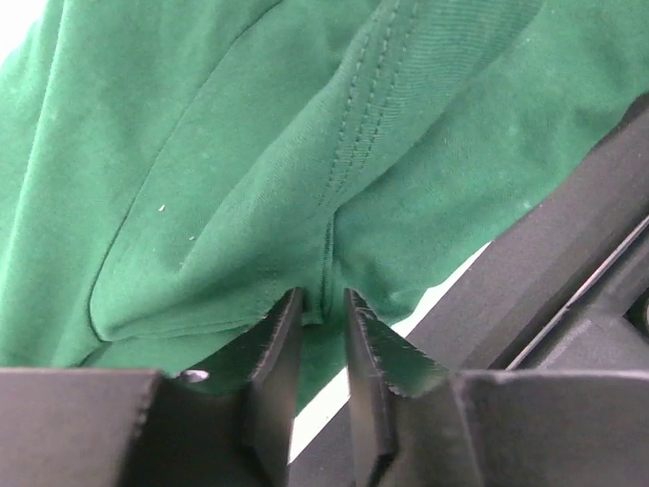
What is the Euclidean distance between the spot at pixel (637, 103) and the spot at pixel (89, 171)?
A: 13.5 cm
B: 20.9 cm
C: 32.4 cm
D: 50.1 cm
B
At what distance from the camera does the spot at pixel (46, 236) appear?
A: 15.5 cm
B: 39.6 cm
C: 63.3 cm
D: 24.8 cm
A
Find the distance between the spot at pixel (100, 29) and the camera.
A: 15.8 cm
B: 32.4 cm
A
Depth to the spot at pixel (89, 171), please.
A: 15.5 cm
B: 27.6 cm
A
From this vantage point, how far off is the spot at pixel (637, 103)?
A: 7.7 cm
B: 15.6 cm
C: 3.9 cm
B
Work out how far the spot at pixel (336, 398) is from the camera's viewpoint.
A: 7.9 cm
B: 28.6 cm
C: 15.0 cm
D: 4.1 cm
C
Distance between the spot at pixel (46, 236) and the spot at pixel (336, 398) please
A: 12.5 cm
B: 5.8 cm
A
Where along the depth axis is the spot at pixel (146, 333), counting from the camera?
A: 27.5 cm
B: 48.7 cm
C: 86.4 cm
D: 15.5 cm
D
